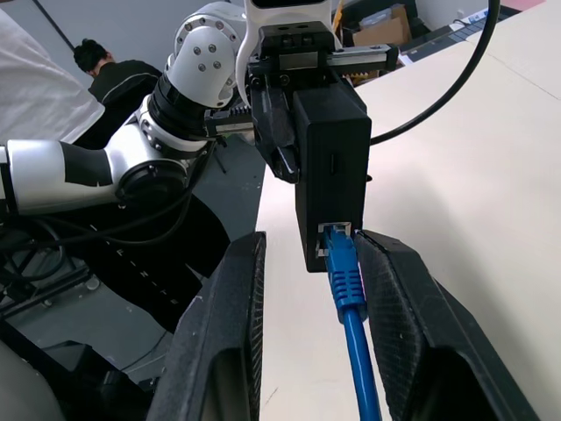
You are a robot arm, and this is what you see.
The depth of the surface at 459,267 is 29.0 cm.
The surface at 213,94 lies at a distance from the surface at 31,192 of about 16.0 cm.
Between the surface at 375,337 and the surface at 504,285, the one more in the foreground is the surface at 375,337.
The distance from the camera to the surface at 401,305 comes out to 6.5 cm.
